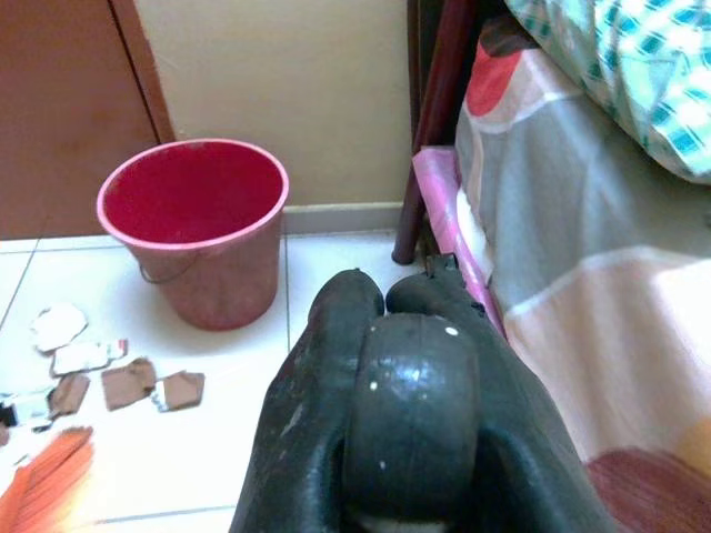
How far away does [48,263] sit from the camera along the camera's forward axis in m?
0.914

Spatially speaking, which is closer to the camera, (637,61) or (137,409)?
(637,61)

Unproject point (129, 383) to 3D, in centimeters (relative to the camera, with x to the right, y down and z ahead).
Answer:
(-40.5, 21.9, 78.0)

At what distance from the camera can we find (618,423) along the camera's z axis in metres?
0.360

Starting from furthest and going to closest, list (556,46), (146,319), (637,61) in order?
(146,319) > (556,46) > (637,61)

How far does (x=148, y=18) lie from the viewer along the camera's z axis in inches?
26.72

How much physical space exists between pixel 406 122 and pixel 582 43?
450mm

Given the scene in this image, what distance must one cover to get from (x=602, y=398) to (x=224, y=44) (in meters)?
0.711

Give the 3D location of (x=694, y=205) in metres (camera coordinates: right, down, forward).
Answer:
(0.260, -0.041, 0.351)

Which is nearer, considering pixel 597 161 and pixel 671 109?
pixel 671 109

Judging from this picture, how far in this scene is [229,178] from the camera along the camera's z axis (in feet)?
2.733

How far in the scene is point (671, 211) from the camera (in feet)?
1.164

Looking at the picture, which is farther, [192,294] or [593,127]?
[192,294]

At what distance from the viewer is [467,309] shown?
7.8cm

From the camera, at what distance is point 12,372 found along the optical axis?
0.777 m

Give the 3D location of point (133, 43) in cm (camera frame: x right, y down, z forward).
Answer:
(-35.9, -33.9, 70.4)

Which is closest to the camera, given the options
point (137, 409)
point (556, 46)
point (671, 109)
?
point (671, 109)

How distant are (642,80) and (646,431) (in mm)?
266

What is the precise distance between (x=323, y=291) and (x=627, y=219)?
0.365 meters

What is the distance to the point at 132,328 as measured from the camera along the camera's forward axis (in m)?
0.847

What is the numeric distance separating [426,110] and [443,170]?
10.8cm

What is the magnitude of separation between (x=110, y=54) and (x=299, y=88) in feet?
0.989

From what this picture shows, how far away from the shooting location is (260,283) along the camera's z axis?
81.8cm
